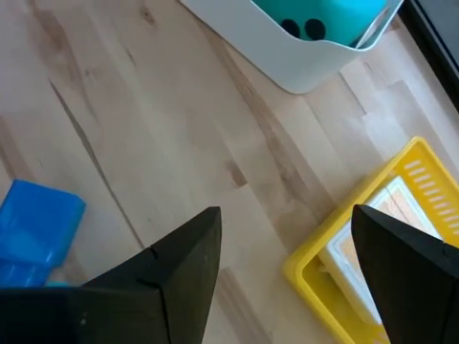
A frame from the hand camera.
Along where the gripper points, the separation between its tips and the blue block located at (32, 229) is 0.038 m.
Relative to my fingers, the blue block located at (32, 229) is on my left.
